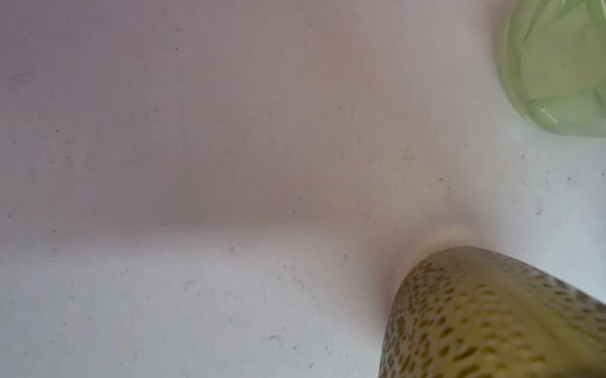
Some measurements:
**Tell me the distance from the camera to the spot at (592, 187). Answer in cm. Digits only.**
15.6

**The spot at (508, 213) — depth in cm? Digits only.**
15.4

**Please tell me the depth of the spot at (326, 46) as seen from the camera. Answer in cm. Digits only.**
15.0

**how far is the spot at (592, 187) from the spot at (334, 370) in real life
Answer in cm. Digits only.**
12.8

**What distance is the spot at (22, 92) from the camera at in cm? Digits only.**
14.8

